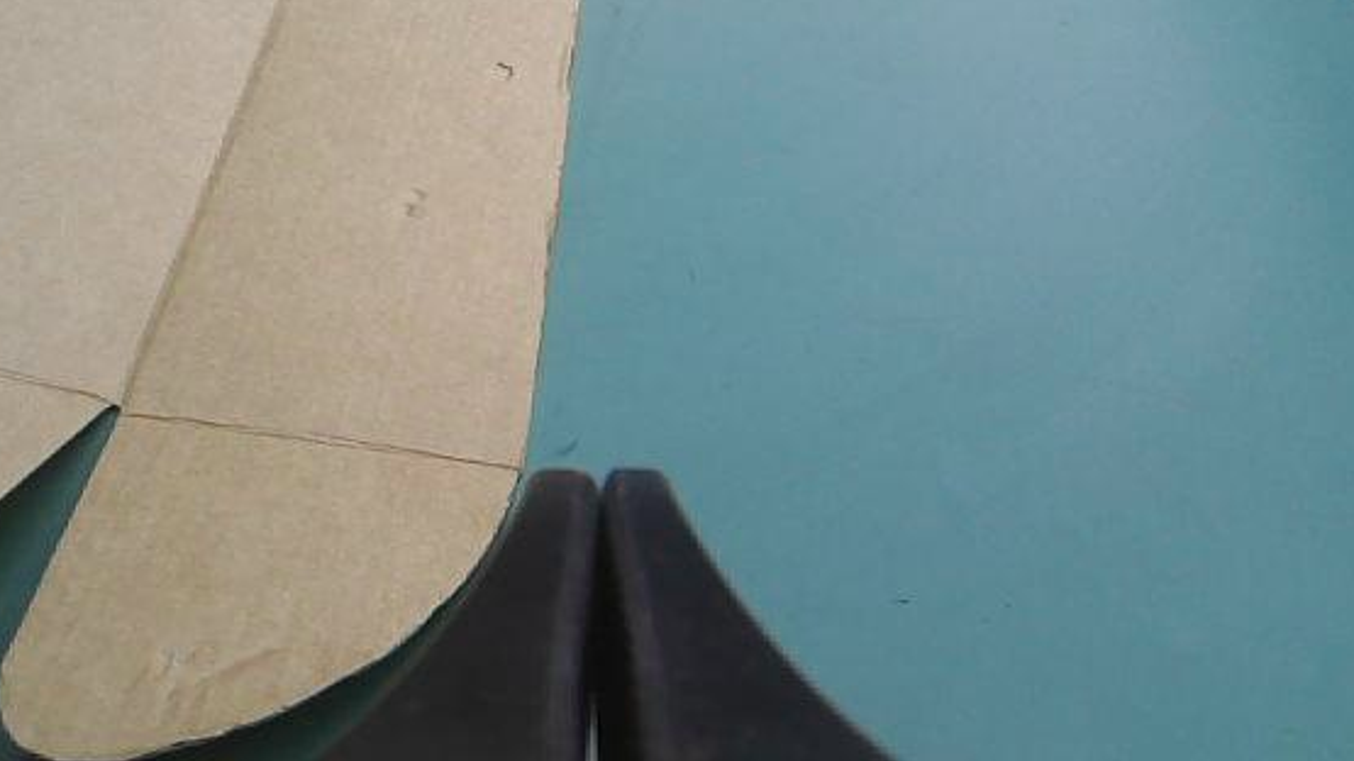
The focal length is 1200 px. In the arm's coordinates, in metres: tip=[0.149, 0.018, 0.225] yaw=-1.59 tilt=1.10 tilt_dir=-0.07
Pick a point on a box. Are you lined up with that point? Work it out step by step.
Box: pixel (272, 586)
Going straight down, the gripper lands: below the image
Gap right in the image ≈ -0.053 m
Gap up in the image ≈ 0.062 m
Image right, in the arm's axes = (cos(yaw), sin(yaw)) = (cos(-1.59), sin(-1.59)) = (-0.019, -1.000)
Image up, in the arm's axes = (-sin(yaw), cos(yaw)) = (1.000, -0.019)
Move = gap right × image right + gap up × image up = -0.053 × (-0.019, -1.000) + 0.062 × (1.000, -0.019) = (0.063, 0.052) m
Goal = tip + move = (0.149, 0.018) + (0.063, 0.052) = (0.212, 0.070) m
Length of the move = √(0.063² + 0.052²) = 0.082 m
Lined up (within 0.02 m)? 0.082 ≥ 0.02, so no
